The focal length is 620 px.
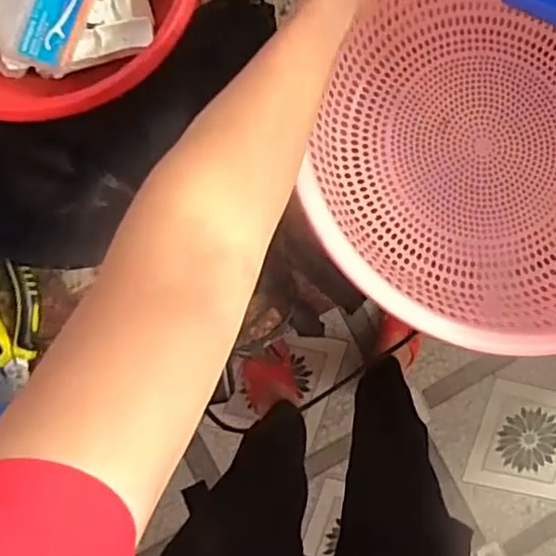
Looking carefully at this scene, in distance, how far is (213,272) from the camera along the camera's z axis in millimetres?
320

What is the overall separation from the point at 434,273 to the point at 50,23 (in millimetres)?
417

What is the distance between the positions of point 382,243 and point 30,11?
0.372 metres

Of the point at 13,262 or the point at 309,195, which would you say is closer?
the point at 309,195

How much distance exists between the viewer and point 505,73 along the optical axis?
24.22 inches

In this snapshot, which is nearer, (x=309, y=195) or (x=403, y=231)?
(x=309, y=195)

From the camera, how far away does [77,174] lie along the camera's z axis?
65.7 centimetres

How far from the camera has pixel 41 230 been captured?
0.657 metres

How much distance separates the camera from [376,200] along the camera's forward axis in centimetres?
61.4

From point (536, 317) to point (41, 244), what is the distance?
0.473 meters

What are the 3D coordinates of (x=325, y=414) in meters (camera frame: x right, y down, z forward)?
(0.114, 0.267, 1.311)

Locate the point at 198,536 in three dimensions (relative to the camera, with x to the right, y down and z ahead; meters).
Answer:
(-0.058, 0.217, 0.596)

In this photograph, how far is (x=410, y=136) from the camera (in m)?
0.625

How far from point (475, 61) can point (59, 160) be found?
43.0 centimetres

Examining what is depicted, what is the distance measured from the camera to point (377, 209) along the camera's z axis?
612 mm

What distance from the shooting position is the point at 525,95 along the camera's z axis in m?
0.616

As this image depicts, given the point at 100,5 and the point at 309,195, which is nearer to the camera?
the point at 309,195

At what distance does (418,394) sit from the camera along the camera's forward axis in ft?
4.167

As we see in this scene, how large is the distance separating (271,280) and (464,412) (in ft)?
2.759

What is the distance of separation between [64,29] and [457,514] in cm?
115.3

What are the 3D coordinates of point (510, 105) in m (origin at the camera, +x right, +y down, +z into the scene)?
(0.254, -0.187, 0.621)
